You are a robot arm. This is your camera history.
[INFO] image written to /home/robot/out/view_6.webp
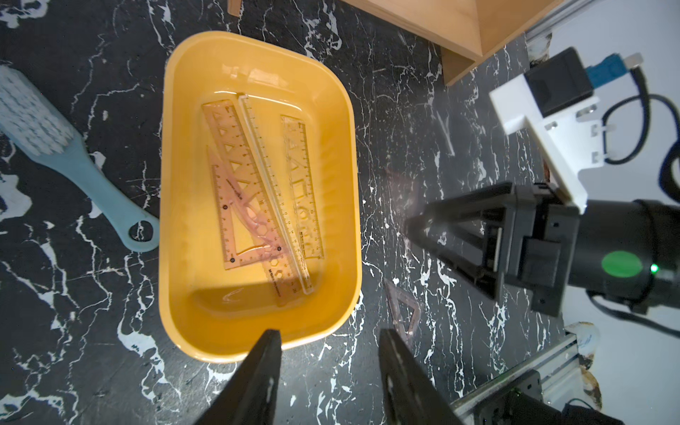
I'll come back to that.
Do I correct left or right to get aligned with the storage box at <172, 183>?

left

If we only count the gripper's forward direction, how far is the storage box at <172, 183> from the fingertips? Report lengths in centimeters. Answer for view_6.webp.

10.0 centimeters

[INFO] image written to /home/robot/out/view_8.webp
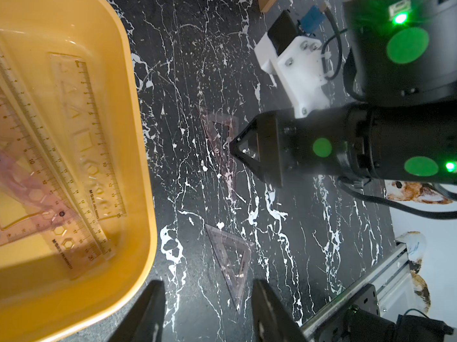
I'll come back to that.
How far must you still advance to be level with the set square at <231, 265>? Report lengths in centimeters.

14.0 centimeters

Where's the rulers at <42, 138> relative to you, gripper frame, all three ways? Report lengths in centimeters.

left 15.1 centimeters, up 2.4 centimeters and forward 12.4 centimeters

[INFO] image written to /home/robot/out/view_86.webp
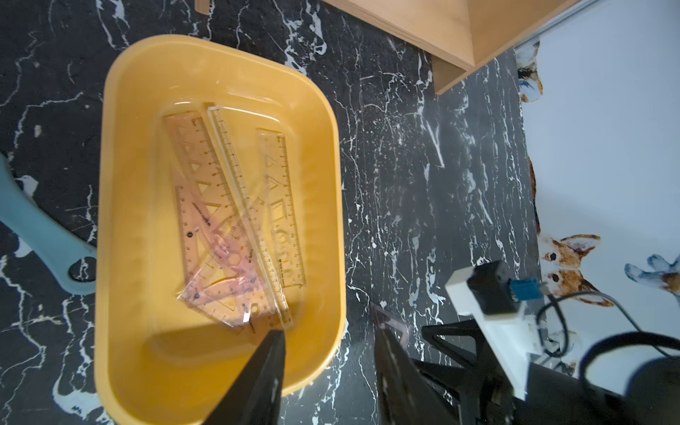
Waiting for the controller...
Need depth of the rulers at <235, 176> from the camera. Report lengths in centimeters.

23.0 centimeters

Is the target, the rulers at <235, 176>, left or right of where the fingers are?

left

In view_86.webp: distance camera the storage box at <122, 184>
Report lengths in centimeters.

15.3 centimeters

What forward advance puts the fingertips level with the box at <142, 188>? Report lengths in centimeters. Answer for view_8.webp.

9.1 centimeters

